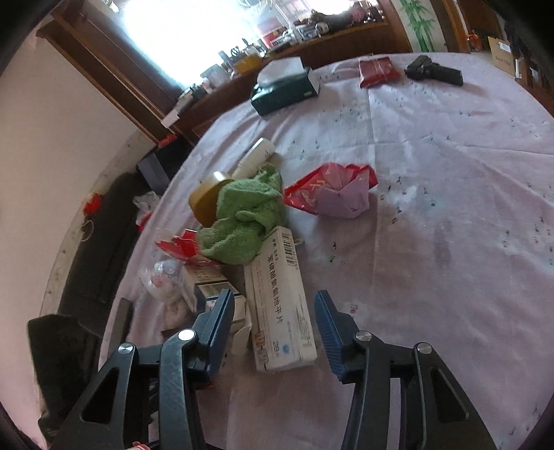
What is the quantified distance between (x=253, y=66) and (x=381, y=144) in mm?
693

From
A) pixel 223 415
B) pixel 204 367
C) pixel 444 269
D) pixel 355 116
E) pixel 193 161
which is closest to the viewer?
pixel 204 367

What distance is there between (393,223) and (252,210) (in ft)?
0.379

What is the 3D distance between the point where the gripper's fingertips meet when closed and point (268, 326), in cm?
2.7

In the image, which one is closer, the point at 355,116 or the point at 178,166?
the point at 355,116

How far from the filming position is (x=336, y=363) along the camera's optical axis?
0.218 ft

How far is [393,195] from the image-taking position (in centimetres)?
16.0

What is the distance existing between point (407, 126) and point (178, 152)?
1.199 metres

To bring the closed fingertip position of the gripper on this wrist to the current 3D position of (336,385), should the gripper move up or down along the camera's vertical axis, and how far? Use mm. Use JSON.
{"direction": "down", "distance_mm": 60}

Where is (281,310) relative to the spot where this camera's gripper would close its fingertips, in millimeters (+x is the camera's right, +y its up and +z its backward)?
(4, -12, -8)

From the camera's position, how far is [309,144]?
26.8 cm

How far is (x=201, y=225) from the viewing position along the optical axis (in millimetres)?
290

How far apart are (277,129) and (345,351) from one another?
364 mm

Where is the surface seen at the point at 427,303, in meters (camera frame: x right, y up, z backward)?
(0.100, -0.041, -0.106)

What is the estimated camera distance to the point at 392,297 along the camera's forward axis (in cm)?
12.3

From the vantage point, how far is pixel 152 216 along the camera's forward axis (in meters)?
0.473

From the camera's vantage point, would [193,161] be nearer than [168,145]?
Yes

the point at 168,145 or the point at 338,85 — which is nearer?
the point at 338,85

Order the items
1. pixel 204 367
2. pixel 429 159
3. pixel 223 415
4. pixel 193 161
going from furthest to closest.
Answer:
pixel 193 161, pixel 429 159, pixel 223 415, pixel 204 367

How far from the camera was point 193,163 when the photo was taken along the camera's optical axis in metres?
0.502

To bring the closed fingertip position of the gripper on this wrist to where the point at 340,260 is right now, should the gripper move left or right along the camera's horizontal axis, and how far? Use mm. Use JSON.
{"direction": "right", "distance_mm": 52}

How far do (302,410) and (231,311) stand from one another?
9.2cm

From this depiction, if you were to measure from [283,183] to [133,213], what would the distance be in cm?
117.1

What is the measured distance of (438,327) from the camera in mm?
94

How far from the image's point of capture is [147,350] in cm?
6.7

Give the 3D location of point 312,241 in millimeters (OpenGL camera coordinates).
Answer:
(34, -2, -185)

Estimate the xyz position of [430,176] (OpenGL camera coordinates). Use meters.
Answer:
(0.142, 0.056, -0.146)
